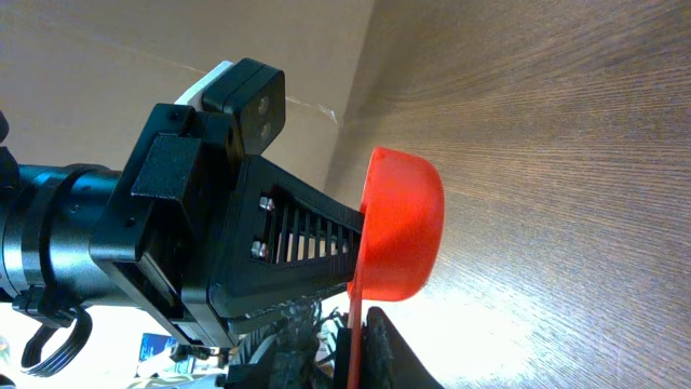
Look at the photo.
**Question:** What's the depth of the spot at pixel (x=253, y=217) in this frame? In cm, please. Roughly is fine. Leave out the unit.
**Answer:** 14

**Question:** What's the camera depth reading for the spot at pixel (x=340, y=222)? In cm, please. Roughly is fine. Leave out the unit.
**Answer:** 15

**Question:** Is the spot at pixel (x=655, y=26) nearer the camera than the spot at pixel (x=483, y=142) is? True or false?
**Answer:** True.

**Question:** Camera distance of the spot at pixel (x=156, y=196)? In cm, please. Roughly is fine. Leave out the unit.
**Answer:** 10

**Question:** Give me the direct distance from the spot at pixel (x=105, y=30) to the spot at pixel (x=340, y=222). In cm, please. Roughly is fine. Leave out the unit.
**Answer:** 82

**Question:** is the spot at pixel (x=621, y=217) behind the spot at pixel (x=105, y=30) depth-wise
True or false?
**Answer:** False.

